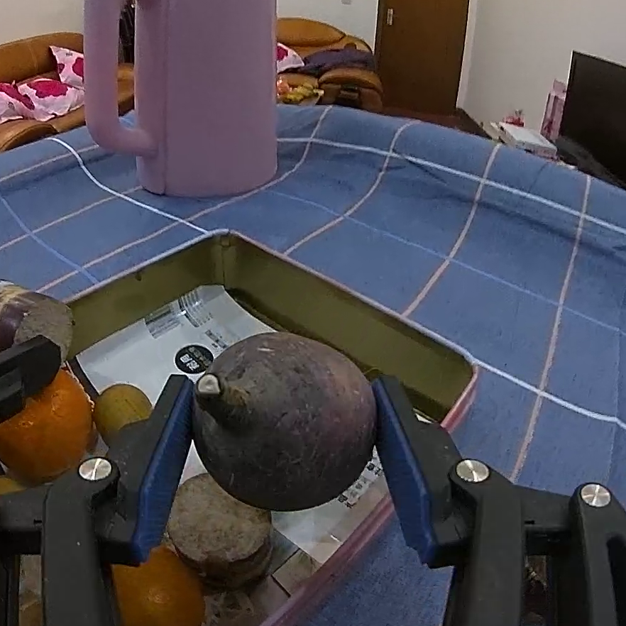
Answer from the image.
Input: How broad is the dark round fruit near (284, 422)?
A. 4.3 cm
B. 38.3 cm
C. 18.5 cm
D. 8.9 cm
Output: A
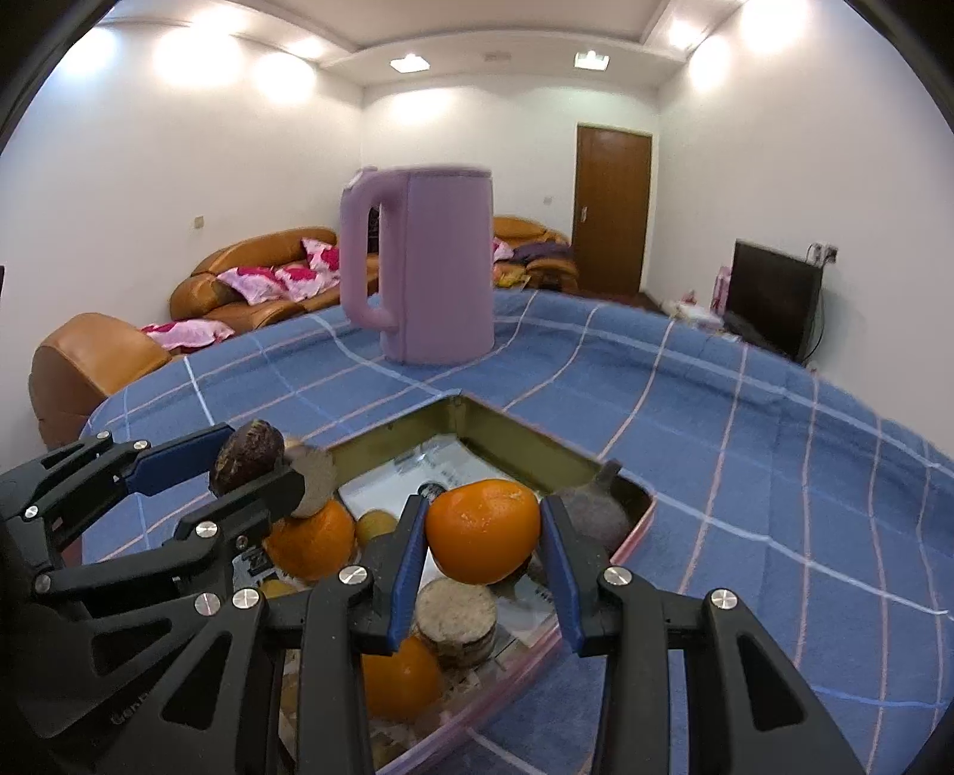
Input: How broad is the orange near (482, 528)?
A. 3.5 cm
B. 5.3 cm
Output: A
